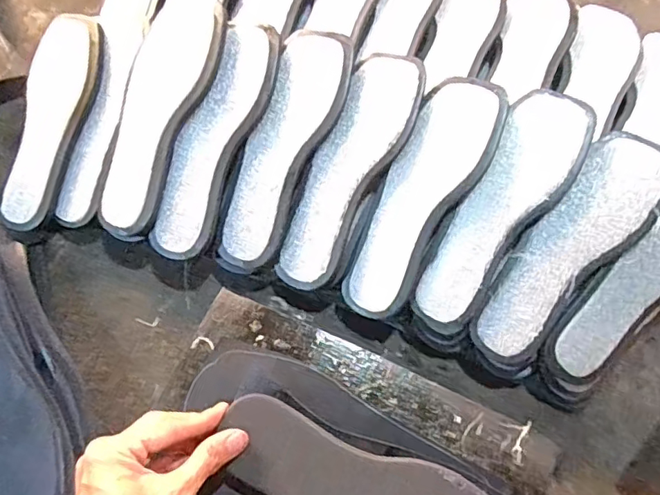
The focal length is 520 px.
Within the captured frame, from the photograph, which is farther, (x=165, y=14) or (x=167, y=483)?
(x=165, y=14)

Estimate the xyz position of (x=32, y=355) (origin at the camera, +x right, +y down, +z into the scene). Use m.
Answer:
(-0.266, 0.097, 0.464)

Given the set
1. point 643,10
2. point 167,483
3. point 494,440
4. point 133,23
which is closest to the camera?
point 167,483

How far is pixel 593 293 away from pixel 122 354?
0.455 metres

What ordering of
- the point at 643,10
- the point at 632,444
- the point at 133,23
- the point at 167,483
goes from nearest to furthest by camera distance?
the point at 167,483 < the point at 632,444 < the point at 133,23 < the point at 643,10

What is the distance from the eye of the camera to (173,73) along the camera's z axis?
49.9cm

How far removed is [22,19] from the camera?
61.5cm

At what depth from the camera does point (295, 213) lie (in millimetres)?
504

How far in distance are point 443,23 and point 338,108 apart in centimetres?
17.5

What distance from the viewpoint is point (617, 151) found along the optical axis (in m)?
0.474

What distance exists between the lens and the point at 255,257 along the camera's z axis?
488mm

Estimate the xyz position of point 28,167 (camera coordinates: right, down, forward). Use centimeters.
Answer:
(-30.6, -8.1, 52.6)

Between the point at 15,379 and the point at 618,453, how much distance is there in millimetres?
563

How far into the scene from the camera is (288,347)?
463mm

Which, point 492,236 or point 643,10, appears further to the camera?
point 643,10

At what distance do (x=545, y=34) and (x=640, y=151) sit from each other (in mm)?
170

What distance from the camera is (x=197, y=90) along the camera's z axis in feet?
1.629

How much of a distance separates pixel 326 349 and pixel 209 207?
0.565ft

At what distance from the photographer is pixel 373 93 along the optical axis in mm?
496

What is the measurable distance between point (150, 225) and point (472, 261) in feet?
1.001

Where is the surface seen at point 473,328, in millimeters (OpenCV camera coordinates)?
(134, 76, 486)

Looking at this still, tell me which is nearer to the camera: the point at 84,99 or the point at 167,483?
the point at 167,483

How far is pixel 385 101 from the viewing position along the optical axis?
19.29 inches
